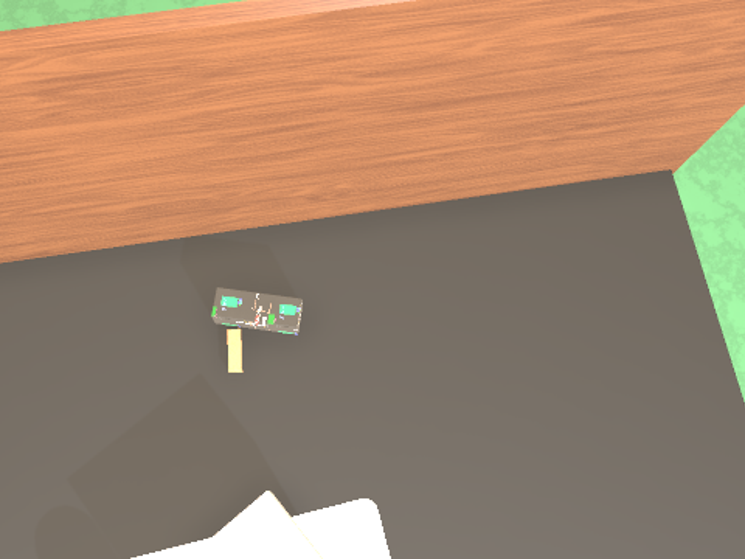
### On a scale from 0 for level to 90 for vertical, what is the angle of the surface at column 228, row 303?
Roughly 0 deg

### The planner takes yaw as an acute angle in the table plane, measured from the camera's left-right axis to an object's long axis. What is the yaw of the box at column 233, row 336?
Roughly 86 deg

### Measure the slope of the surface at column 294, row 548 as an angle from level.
Roughly 0 deg

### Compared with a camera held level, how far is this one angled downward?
Roughly 72 deg

